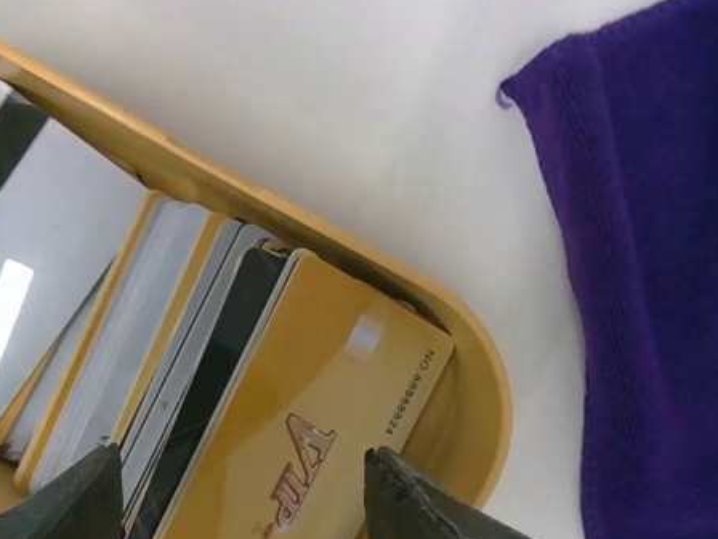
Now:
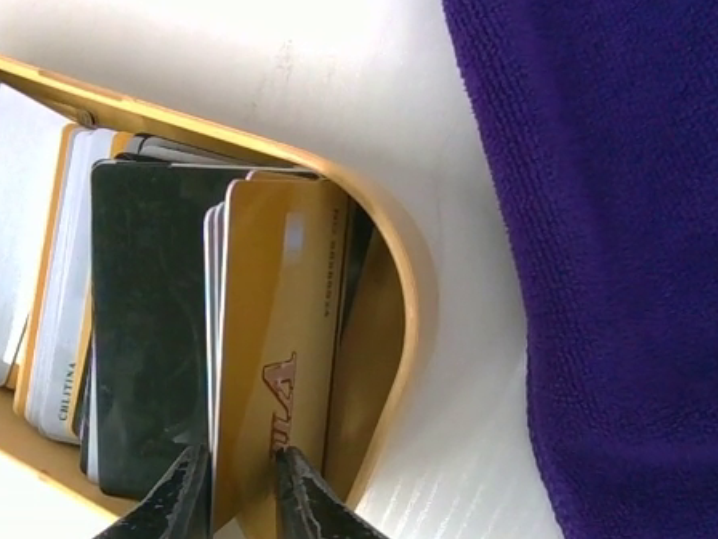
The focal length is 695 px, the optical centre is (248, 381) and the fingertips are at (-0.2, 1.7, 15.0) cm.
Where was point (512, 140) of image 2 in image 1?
[605, 277]
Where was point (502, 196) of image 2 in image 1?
[588, 320]
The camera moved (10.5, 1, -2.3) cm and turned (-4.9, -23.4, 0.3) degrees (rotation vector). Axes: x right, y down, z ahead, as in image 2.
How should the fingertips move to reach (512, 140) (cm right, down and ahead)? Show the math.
In image 1: (605, 277)
Lens distortion: small
With the camera's turn undone = (605, 277) rotated by (4.9, 23.4, -0.3) degrees = (1109, 155)
Shift in x = 1109 − 512 = 597 px
Pixels from centre = 1109 − 248 = 861 px
Depth = (focal length × move right − pixels from centre × move ahead) ÷ shift = (695 × 10.5 − 861 × (-2.3)) ÷ 597 = (7297.5 − (-1980.3)) ÷ 597 = 9277.8 ÷ 597 = 15.5 cm
Right of the camera = (x − centre x) × depth ÷ focal length = (512 − 248) × 15.5 ÷ 695 = 5.9 cm
Down from the camera = (y − centre y) × depth ÷ focal length = (140 − 381) × 15.5 ÷ 695 = -5.4 cm
Offset = (right, down, depth) − fingertips = (5.9, -5.4, 15.5) − (-0.2, 1.7, 15.0) = (6.1, -7.1, 0.5) cm
Would the fingertips close on that exact spot? no
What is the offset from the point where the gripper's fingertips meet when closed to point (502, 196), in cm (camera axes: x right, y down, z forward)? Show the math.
In image 1: (588, 320)
Lens distortion: small
With the camera's turn undone = (588, 320) rotated by (4.9, 23.4, -0.3) degrees = (1070, 220)
Shift in x = 1070 − 502 = 568 px
Pixels from centre = 1070 − 248 = 822 px
Depth = (focal length × move right − pixels from centre × move ahead) ÷ shift = (695 × 10.5 − 822 × (-2.3)) ÷ 568 = (7297.5 − (-1890.6)) ÷ 568 = 9188.1 ÷ 568 = 16.2 cm
Right of the camera = (x − centre x) × depth ÷ focal length = (502 − 248) × 16.2 ÷ 695 = 5.9 cm
Down from the camera = (y − centre y) × depth ÷ focal length = (196 − 381) × 16.2 ÷ 695 = -4.3 cm
Offset = (right, down, depth) − fingertips = (5.9, -4.3, 16.2) − (-0.2, 1.7, 15.0) = (6.1, -6.0, 1.2) cm
Would the fingertips close on that exact spot? no
